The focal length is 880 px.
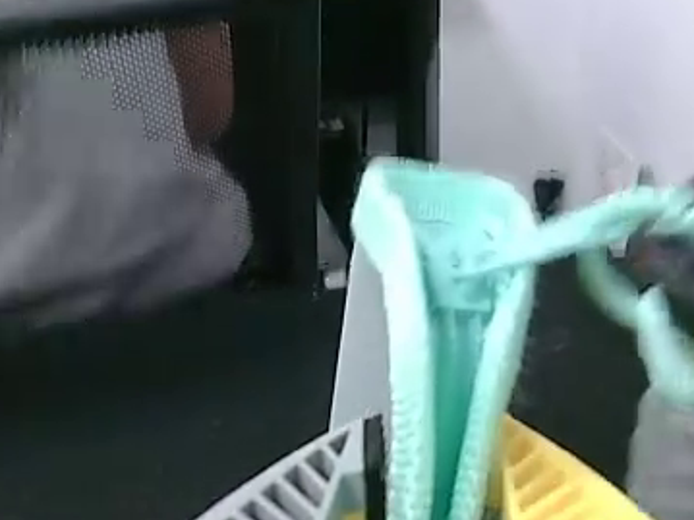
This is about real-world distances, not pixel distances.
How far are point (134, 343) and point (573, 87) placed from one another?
4.705 ft

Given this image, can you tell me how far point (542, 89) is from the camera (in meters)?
1.774

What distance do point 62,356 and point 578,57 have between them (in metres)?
1.460

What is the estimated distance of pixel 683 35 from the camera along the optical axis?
53.43 inches

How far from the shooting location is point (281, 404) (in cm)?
47.0

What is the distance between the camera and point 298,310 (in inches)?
21.68

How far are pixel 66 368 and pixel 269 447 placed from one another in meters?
0.139

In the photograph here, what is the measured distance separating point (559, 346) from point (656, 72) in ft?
3.630

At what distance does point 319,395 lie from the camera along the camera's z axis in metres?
0.476

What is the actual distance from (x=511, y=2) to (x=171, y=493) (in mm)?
1474

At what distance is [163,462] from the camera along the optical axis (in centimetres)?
43.6

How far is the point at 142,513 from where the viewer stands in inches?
16.03

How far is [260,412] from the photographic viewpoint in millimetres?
464

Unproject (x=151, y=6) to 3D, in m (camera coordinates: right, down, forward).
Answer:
(-0.115, -0.151, 0.544)

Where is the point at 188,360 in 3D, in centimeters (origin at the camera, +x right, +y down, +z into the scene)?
(-8.9, 5.7, 50.9)

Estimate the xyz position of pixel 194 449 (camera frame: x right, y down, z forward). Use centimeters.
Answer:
(-7.5, 9.4, 44.2)

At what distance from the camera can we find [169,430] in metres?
0.457
